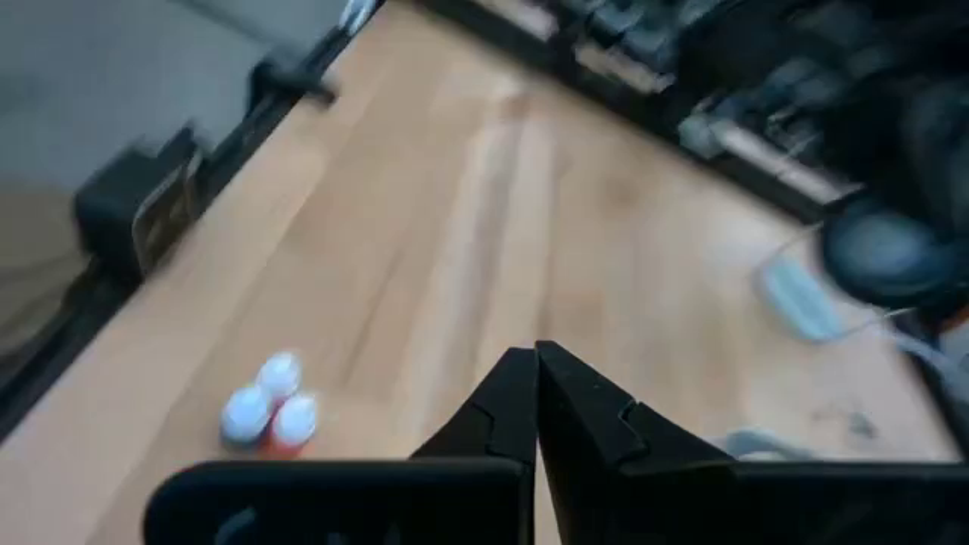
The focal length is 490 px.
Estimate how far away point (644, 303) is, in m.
0.42
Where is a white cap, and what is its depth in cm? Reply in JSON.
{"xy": [247, 411], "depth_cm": 19.5}
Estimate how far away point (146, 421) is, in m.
0.21
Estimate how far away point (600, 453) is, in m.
0.06
